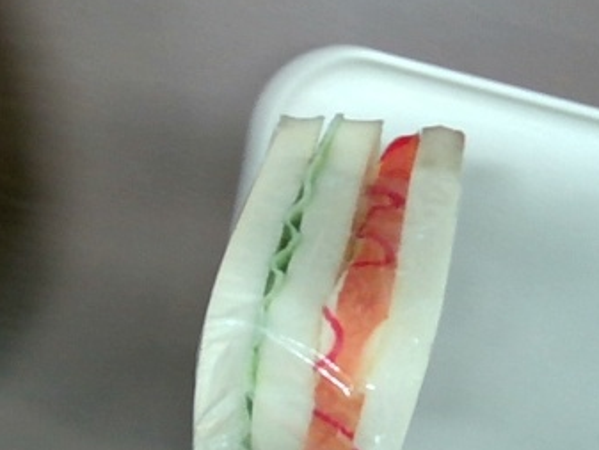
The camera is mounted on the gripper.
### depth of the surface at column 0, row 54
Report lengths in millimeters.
266 mm

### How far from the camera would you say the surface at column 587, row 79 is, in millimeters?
241 mm

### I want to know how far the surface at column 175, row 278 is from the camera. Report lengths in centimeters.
28.1 cm

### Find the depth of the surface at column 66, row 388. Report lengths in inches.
11.8 in

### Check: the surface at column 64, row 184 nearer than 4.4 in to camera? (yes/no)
no

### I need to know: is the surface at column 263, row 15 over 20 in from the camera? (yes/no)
no

